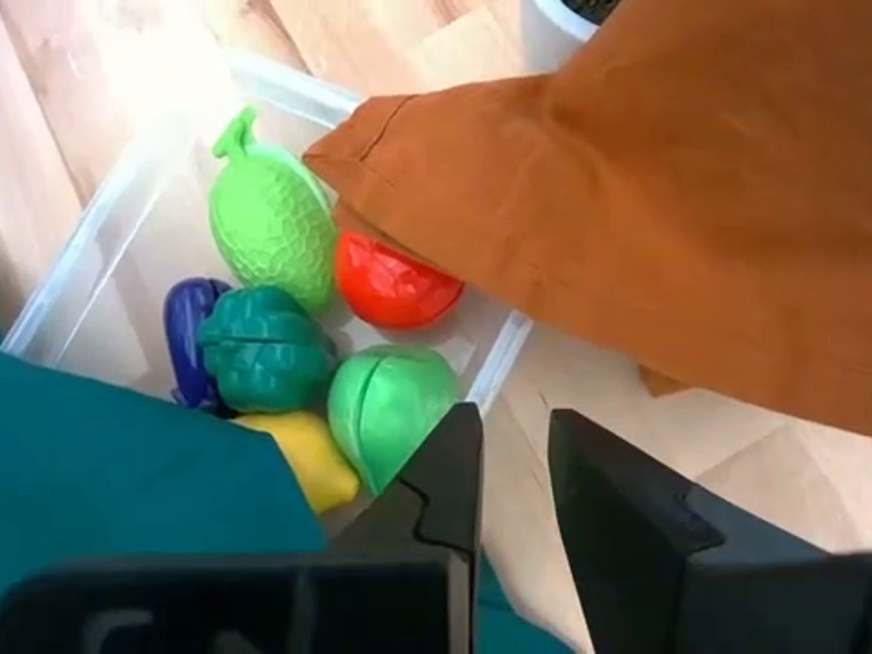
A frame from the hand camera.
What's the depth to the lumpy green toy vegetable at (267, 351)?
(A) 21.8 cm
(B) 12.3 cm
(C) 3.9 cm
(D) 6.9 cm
(A)
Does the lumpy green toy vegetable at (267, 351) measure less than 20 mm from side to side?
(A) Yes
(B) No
(B)
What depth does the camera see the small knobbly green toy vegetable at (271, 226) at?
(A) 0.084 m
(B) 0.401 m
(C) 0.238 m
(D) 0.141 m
(C)
